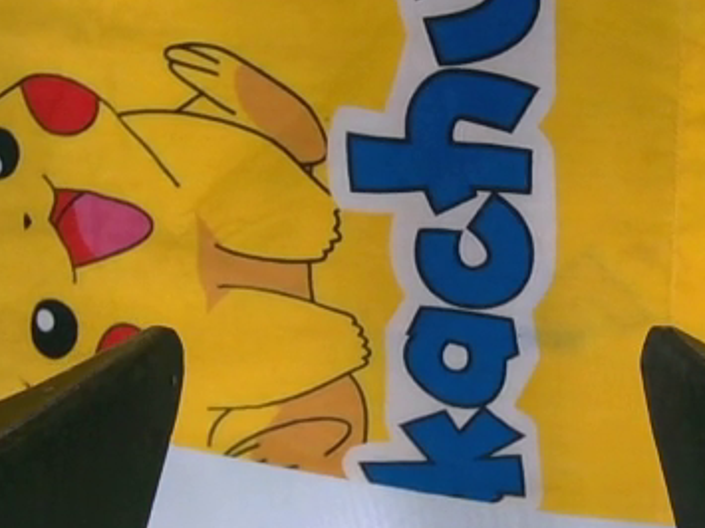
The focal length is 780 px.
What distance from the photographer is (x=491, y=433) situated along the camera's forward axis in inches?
12.57

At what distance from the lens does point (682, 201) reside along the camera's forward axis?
255 millimetres

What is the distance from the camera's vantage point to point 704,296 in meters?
0.264

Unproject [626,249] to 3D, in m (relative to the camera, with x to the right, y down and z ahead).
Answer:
(0.097, -0.005, 0.268)

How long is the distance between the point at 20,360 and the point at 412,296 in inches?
8.62

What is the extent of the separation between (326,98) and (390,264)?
6.9 centimetres

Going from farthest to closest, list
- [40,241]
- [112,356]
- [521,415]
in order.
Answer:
[40,241] → [521,415] → [112,356]

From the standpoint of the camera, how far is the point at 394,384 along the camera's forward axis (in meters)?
0.329

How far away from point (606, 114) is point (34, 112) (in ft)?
0.793

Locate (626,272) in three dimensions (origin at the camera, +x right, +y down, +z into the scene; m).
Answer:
(0.098, 0.003, 0.271)

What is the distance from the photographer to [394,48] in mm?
273

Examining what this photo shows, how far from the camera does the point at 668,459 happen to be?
133 mm

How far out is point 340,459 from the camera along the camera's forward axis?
0.356 meters

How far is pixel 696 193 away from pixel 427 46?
0.105m

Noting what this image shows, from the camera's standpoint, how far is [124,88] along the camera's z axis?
0.324m

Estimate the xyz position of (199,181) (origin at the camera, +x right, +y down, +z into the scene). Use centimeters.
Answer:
(-6.2, -3.4, 32.7)

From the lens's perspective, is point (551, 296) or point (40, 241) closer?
point (551, 296)

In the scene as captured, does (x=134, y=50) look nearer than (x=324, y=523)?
Yes

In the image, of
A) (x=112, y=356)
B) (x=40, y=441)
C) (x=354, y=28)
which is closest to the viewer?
(x=40, y=441)

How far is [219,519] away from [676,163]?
0.282 m

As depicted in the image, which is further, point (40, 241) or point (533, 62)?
point (40, 241)

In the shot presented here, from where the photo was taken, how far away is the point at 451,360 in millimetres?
313

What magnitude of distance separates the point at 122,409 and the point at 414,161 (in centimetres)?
18.3
